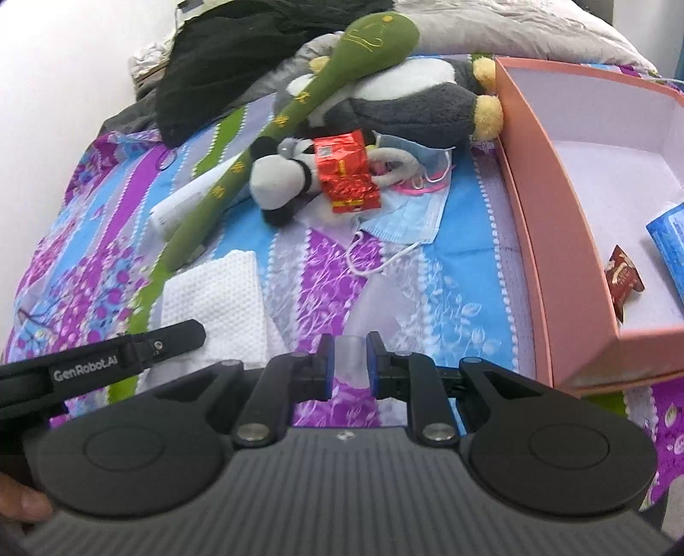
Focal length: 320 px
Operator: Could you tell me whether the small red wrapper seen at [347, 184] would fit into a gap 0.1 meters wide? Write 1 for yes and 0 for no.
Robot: 1
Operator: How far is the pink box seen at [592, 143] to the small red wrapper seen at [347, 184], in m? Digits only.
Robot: 0.358
